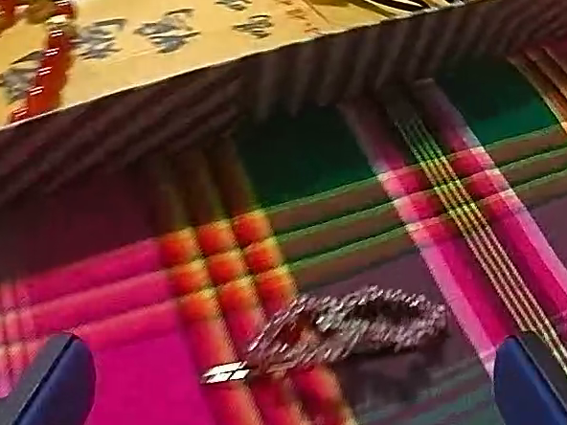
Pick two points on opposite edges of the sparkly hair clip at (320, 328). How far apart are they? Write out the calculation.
Physical size ≈ 1.7 cm
Endpoints: (314, 295), (327, 363)
Size in pixels = √((327 - 314)² + (363 - 295)²) = 69 px
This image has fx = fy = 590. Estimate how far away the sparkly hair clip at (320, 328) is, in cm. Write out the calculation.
Depth = focal length × physical size / size in pixels = 590 × 1.7 / 69 = 14.5 cm
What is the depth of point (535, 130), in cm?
19.5
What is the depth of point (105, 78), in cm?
19.1
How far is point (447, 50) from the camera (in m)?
0.197
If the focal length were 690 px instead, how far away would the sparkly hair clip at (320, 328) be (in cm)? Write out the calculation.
Depth = focal length × physical size / size in pixels = 690 × 1.7 / 69 = 17.0 cm
